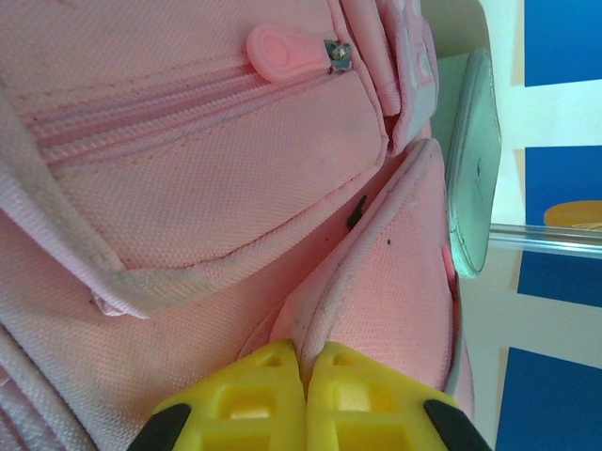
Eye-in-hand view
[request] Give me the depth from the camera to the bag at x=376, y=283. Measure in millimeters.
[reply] 115 mm
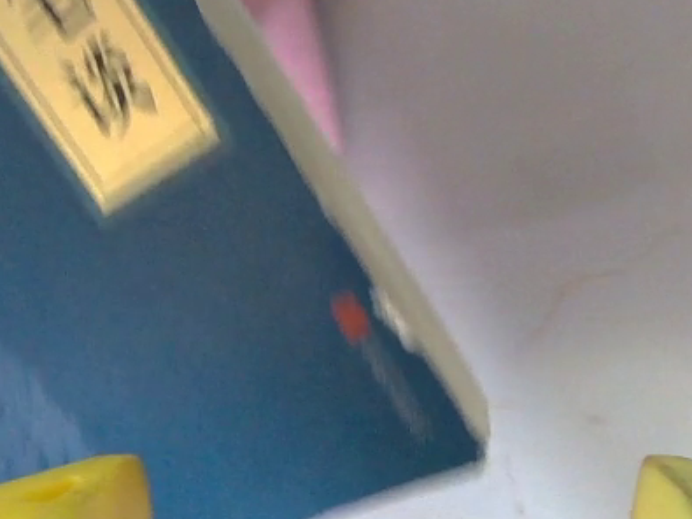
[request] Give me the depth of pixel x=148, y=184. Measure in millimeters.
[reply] 124 mm
